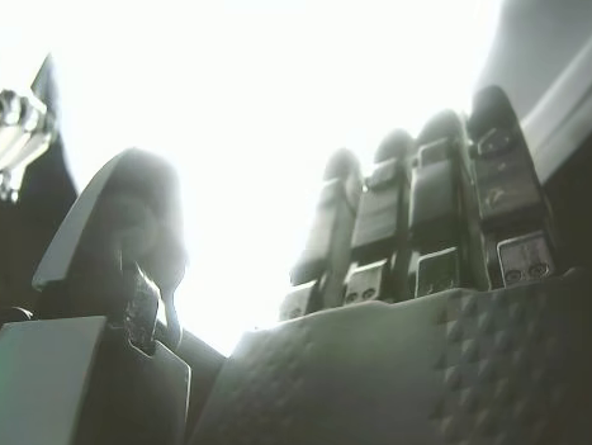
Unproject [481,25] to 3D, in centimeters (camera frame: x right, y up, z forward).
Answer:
(15.2, 16.2, 33.4)

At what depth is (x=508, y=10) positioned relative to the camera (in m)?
0.32

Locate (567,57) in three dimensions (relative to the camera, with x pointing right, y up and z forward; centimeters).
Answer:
(21.1, 12.9, 30.8)

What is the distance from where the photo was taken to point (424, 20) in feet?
1.15

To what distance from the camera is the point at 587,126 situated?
1.020 feet

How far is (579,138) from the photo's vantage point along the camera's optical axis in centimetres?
31.6

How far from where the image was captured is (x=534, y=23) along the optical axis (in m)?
0.32

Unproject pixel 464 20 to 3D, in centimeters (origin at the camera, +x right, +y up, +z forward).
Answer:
(14.0, 16.7, 33.8)

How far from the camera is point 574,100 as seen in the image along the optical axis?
1.016 feet

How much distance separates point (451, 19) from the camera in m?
0.34

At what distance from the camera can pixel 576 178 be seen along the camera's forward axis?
32.6 centimetres

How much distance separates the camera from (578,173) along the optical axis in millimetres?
324
